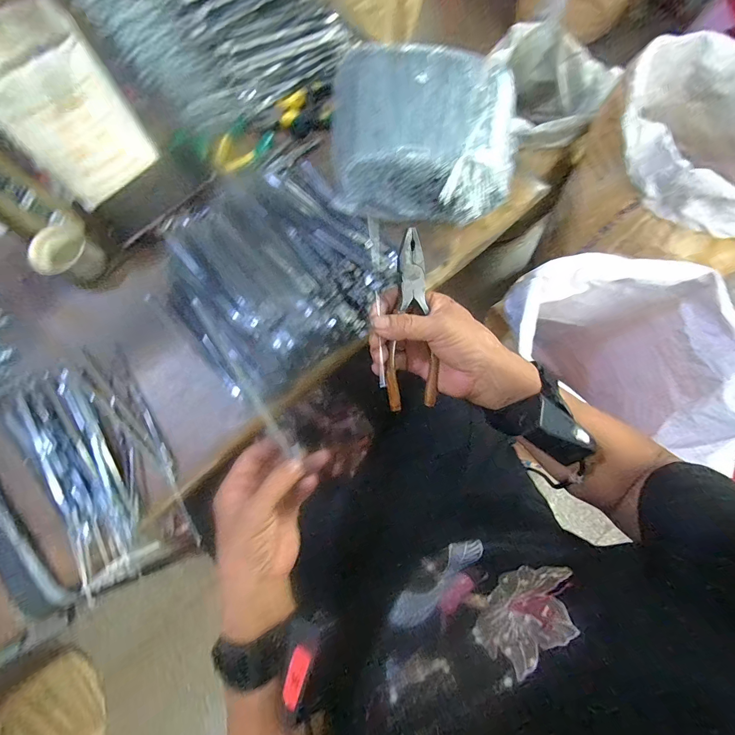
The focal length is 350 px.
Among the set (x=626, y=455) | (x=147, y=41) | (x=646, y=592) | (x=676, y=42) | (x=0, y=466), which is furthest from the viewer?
(x=676, y=42)

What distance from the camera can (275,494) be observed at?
0.296 metres

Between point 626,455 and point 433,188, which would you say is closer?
point 626,455

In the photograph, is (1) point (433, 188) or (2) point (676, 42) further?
(2) point (676, 42)

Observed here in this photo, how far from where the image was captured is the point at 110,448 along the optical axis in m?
0.402

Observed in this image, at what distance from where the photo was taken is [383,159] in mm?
406

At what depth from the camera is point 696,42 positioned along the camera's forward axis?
1.975 feet

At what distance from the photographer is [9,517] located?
392mm

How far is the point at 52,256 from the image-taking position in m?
0.424

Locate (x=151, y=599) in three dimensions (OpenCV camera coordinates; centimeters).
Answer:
(-57.0, 61.2, 93.5)

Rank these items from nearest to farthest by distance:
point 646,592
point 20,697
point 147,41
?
point 646,592, point 147,41, point 20,697

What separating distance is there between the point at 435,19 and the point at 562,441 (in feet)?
6.359

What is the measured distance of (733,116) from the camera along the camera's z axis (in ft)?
2.170

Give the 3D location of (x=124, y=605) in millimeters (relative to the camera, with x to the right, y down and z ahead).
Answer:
(-629, 616, 916)

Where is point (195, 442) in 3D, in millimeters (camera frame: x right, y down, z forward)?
(-199, 86, 410)

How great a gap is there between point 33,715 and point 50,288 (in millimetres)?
925

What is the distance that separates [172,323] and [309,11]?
1.580 feet

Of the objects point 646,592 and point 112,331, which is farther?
point 112,331

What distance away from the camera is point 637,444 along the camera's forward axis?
316 millimetres

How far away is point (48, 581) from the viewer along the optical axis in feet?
1.249

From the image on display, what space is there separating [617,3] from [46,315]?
5.672ft

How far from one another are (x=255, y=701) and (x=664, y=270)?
720mm

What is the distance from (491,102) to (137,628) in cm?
133.6
